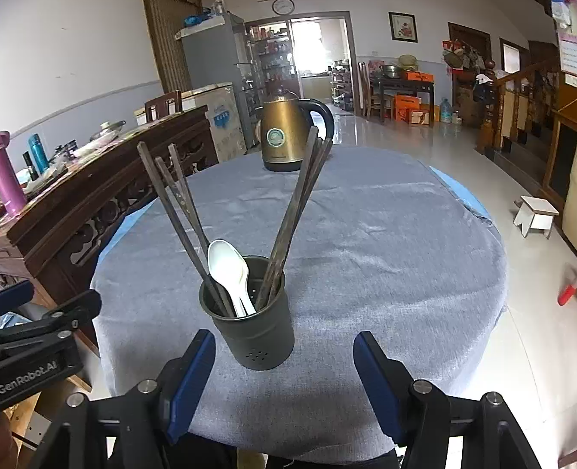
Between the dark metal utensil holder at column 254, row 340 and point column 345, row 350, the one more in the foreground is the dark metal utensil holder at column 254, row 340.
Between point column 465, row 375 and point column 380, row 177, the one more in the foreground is point column 465, row 375.
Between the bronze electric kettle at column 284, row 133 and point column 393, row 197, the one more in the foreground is point column 393, row 197.
